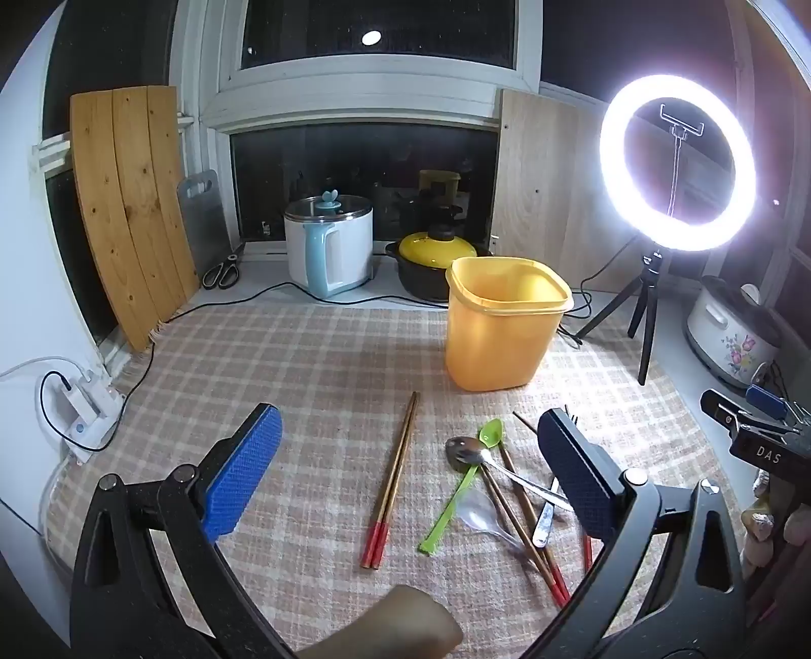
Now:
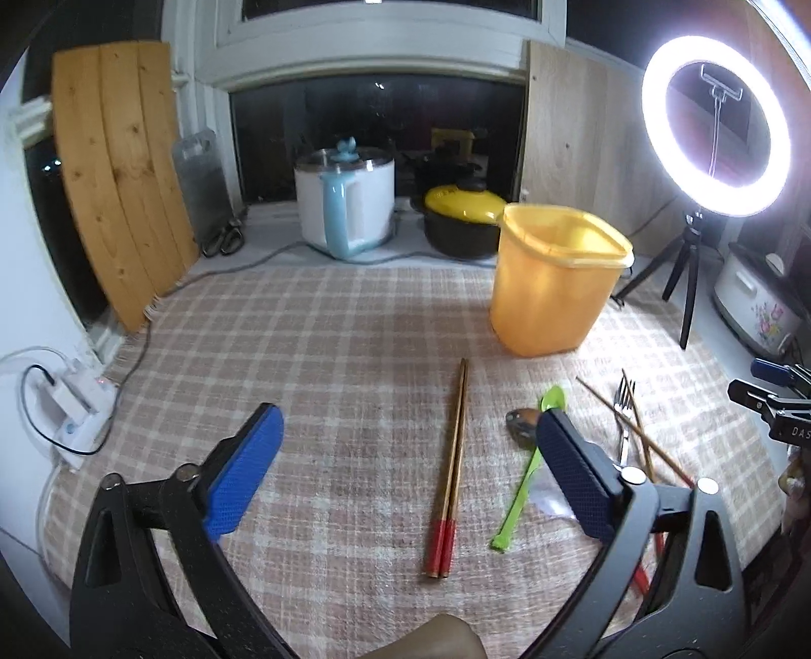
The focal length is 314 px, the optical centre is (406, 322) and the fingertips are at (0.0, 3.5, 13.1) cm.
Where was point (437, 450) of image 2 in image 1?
[381, 467]
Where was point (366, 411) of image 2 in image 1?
[327, 431]
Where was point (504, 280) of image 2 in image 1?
[451, 325]
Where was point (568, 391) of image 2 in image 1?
[509, 423]
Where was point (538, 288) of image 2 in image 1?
[475, 334]
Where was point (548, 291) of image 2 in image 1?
[484, 337]
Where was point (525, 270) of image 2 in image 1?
[464, 319]
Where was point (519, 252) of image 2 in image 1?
[459, 303]
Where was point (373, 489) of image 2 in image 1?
[326, 493]
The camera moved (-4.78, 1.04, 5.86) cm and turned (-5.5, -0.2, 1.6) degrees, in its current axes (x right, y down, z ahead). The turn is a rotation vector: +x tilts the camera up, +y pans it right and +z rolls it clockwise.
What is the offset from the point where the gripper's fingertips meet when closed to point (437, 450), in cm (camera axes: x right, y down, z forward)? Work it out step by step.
In image 1: (381, 467)
Lens distortion: too large to triangulate
Estimated depth ≈ 25.4 cm
Right of the camera ≈ 2.7 cm
Down from the camera ≈ 11.1 cm
From the fingertips = (right, down, depth) - fingertips = (2.7, 11.1, 25.4) - (0.0, 3.5, 13.1) = (2.7, 7.6, 12.3) cm
Between the fingers? no
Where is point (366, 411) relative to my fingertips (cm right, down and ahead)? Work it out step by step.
In image 1: (327, 431)
Lens distortion: too large to triangulate
Estimated depth ≈ 28.3 cm
Right of the camera ≈ -3.7 cm
Down from the camera ≈ 8.3 cm
From the fingertips = (right, down, depth) - fingertips = (-3.7, 8.3, 28.3) - (0.0, 3.5, 13.1) = (-3.7, 4.8, 15.2) cm
Between the fingers? no
